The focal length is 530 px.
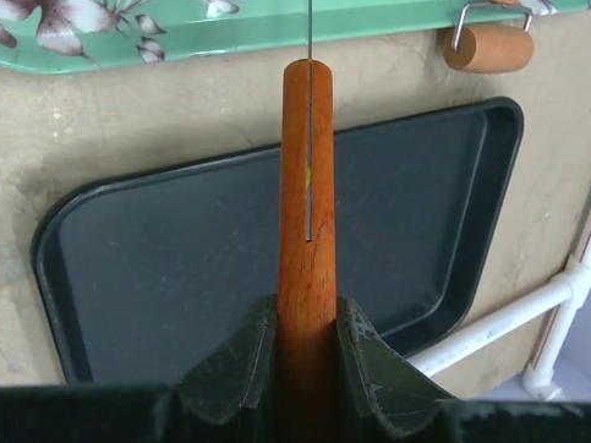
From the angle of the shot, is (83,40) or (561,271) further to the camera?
(561,271)

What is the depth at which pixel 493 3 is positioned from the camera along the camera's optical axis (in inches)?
12.42

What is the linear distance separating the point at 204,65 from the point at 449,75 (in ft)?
0.58

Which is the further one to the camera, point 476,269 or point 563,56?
point 476,269

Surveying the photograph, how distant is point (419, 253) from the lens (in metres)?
0.45

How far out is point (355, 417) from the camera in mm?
71

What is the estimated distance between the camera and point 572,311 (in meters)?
0.63

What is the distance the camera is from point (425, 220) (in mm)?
428

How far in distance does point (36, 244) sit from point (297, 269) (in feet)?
0.55

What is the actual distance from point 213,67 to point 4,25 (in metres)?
0.09

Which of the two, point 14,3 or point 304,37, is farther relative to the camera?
point 304,37

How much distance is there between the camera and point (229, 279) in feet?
1.14

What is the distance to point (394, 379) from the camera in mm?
87

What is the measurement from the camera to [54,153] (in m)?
0.25

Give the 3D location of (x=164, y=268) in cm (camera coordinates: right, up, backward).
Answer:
(-7.6, -2.8, -31.5)

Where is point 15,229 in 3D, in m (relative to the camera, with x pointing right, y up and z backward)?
(-0.134, -0.004, -0.259)

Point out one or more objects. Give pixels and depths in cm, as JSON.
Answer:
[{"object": "wooden handle", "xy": [307, 164], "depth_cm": 12.8}, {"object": "small wooden roller", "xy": [488, 45], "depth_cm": 31.3}, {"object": "black tray", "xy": [192, 250], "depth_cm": 31.8}]

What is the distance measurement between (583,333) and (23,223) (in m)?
0.74
